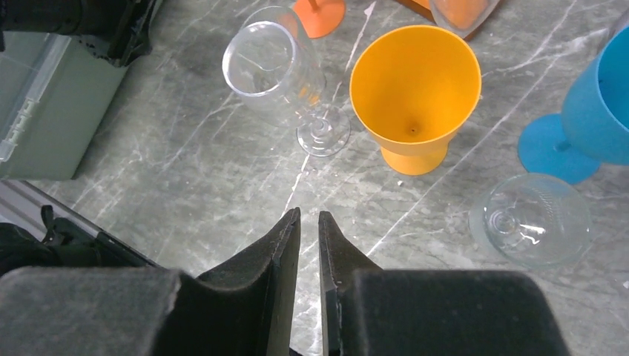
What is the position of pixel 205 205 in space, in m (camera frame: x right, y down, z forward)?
(-0.154, 0.039, 0.431)

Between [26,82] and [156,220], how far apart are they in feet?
0.755

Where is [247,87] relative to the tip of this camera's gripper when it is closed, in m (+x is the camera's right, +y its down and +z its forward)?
(-0.048, -0.084, 0.088)

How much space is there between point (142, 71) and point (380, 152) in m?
0.396

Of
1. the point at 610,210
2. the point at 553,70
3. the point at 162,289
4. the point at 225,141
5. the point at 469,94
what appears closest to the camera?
the point at 162,289

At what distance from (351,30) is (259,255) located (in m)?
0.390

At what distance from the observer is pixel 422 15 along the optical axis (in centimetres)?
38.8

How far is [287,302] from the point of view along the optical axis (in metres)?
0.100

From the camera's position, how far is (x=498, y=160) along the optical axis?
341mm

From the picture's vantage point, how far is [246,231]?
408 mm

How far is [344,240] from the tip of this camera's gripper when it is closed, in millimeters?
47

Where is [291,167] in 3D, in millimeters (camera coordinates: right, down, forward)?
(-37, -11, 405)

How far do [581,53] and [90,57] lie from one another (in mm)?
598

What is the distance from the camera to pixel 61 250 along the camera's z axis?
40.9cm

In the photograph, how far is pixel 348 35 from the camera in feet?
1.357

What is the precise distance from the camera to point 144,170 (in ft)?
1.541

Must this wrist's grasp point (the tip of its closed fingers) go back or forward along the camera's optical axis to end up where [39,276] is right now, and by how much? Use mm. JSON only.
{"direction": "back", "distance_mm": 116}

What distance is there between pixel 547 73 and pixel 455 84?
18.1 centimetres

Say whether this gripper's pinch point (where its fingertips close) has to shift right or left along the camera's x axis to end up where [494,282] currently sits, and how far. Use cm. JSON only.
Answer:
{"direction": "right", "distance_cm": 2.4}

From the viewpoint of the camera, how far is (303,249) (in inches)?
15.03

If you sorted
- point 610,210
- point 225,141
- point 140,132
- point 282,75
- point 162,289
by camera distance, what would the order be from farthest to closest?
point 140,132, point 225,141, point 610,210, point 282,75, point 162,289

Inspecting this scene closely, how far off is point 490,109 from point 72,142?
0.565m

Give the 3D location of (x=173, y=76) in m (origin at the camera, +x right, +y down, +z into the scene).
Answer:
(-0.221, -0.150, 0.482)

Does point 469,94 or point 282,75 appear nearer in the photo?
point 469,94

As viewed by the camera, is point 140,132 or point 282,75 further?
point 140,132

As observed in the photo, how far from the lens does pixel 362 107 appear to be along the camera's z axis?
238 millimetres

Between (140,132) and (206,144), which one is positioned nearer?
(206,144)
